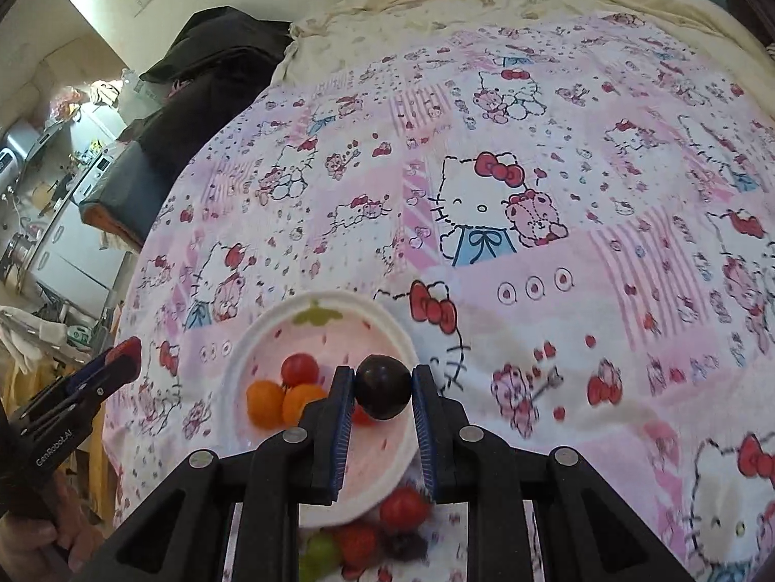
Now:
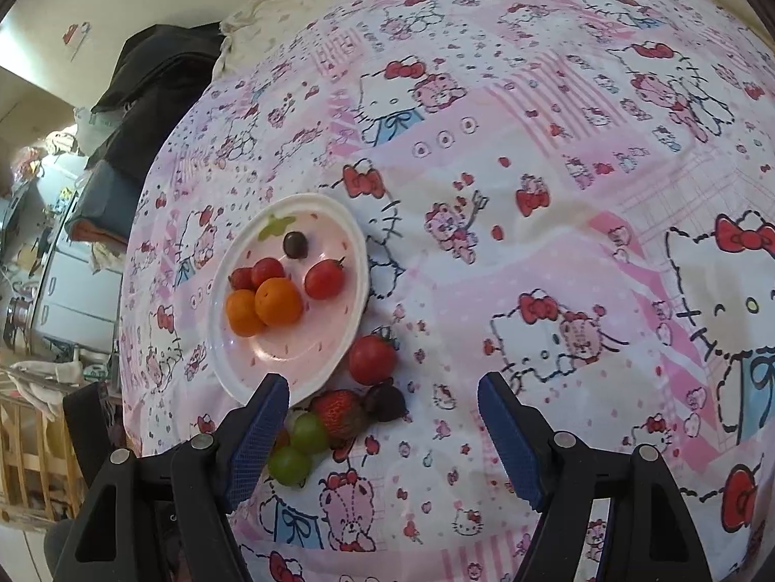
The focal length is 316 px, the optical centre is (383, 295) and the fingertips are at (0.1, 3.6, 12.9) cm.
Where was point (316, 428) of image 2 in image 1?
[331, 548]
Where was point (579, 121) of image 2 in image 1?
[672, 313]
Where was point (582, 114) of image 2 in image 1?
[675, 304]
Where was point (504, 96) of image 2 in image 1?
[608, 256]
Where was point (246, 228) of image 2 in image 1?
[281, 302]
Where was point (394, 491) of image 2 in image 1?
out of view
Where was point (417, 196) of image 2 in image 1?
[491, 350]
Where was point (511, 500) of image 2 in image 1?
out of view
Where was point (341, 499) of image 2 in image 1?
out of view
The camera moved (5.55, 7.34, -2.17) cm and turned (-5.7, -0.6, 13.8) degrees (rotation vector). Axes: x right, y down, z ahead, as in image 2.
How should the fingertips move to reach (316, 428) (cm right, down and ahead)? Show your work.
Same point in image 1: (331, 548)
Lens distortion: too large to triangulate
Depth ≈ 20.5 cm
Right of the camera ≈ -4.7 cm
Down from the camera ≈ 9.4 cm
Offset = (right, down, depth) − fingertips = (-4.7, 9.4, 20.5) − (0.1, 3.6, 12.9) = (-4.8, 5.8, 7.6) cm
If I closed now, would that point be between the fingertips? no
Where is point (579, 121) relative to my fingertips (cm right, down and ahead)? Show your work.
Same point in image 1: (672, 313)
Lens distortion: too large to triangulate
Depth ≈ 16.7 cm
Right of the camera ≈ 14.0 cm
Down from the camera ≈ -12.4 cm
Offset = (right, down, depth) − fingertips = (14.0, -12.4, 16.7) − (0.1, 3.6, 12.9) = (13.9, -16.0, 3.8) cm
If I closed now, would that point be between the fingertips? no
